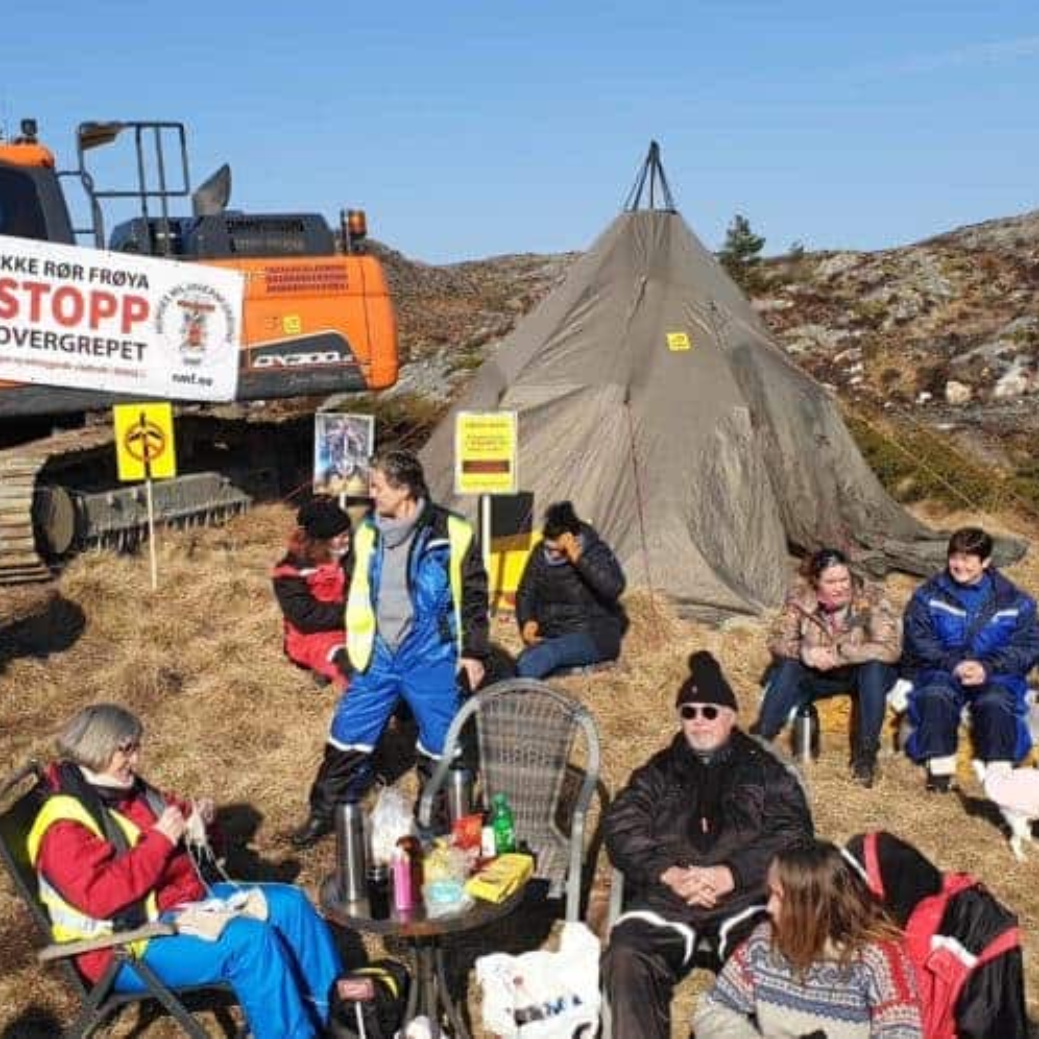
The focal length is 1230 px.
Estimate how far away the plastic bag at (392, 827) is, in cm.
396.5
